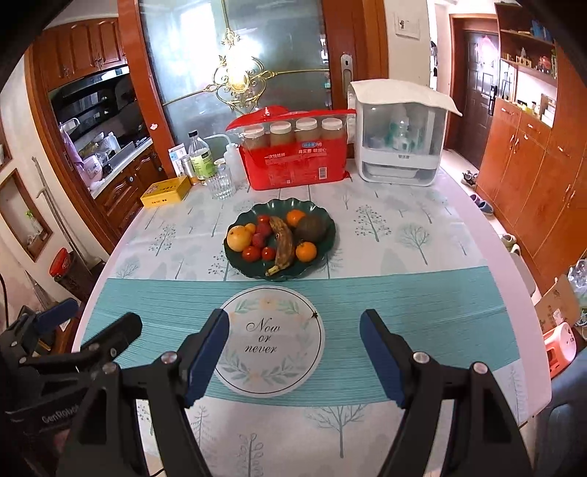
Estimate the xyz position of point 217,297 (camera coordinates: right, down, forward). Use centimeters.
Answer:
(-15.1, 8.7, 41.3)

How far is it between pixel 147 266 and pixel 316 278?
0.429 metres

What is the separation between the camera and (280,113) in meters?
0.489

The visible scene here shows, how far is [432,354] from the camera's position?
0.287 meters

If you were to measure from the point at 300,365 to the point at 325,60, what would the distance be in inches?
31.69

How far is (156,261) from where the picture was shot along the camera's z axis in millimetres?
501

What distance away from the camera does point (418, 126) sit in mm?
463

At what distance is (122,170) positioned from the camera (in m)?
1.241

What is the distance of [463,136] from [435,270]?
3.171 metres

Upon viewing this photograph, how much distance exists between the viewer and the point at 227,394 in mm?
288

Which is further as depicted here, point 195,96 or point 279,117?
point 195,96

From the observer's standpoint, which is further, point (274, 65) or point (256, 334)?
point (274, 65)

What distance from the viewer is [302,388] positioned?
0.948 feet

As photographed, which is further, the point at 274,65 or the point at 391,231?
the point at 274,65

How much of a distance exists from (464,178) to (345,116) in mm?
2187

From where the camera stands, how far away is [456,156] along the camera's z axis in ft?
7.415

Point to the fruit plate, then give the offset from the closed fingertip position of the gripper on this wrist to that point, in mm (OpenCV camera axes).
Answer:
(327, 235), offset (67, -72, 331)

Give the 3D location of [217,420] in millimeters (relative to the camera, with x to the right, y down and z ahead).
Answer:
(-117, 258, 258)
